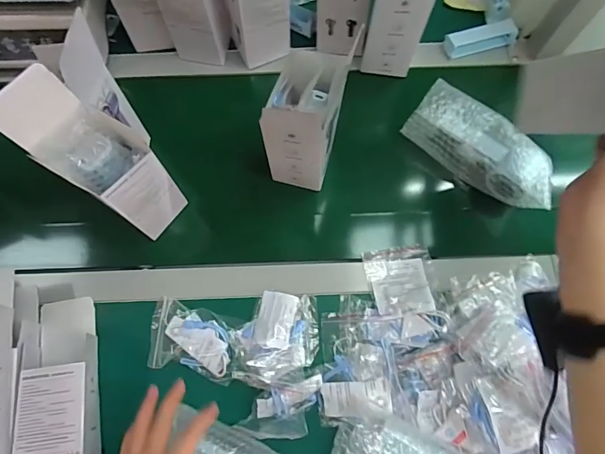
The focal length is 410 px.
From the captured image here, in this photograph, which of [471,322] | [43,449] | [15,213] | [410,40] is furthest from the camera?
[15,213]

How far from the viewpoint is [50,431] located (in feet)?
1.38

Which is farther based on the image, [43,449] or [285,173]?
[285,173]

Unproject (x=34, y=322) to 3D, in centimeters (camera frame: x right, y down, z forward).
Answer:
(-34.2, 12.1, 51.2)

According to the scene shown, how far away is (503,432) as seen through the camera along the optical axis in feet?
1.42

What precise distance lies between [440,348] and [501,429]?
3.90 inches

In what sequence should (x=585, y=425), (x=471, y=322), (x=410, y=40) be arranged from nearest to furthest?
(x=585, y=425)
(x=471, y=322)
(x=410, y=40)

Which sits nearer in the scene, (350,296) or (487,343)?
(487,343)

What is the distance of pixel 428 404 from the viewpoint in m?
0.47

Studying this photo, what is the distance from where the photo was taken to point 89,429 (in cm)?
43.4

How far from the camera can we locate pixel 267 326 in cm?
50.1

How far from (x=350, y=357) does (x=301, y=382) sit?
70mm

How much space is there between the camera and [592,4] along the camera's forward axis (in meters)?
0.53

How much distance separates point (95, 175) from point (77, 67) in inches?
4.10

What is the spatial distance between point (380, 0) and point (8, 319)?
0.56 m

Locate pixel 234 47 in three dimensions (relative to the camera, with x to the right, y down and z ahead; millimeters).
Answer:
(-108, -284, 637)

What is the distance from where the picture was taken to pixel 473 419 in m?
0.44

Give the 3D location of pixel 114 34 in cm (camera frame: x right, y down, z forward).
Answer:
(-30.1, -30.7, 63.7)

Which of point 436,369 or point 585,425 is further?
point 436,369

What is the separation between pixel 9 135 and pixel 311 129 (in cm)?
28.4

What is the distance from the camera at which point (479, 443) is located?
445 mm

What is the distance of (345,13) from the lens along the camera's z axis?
561 millimetres

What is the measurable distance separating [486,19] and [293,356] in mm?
596
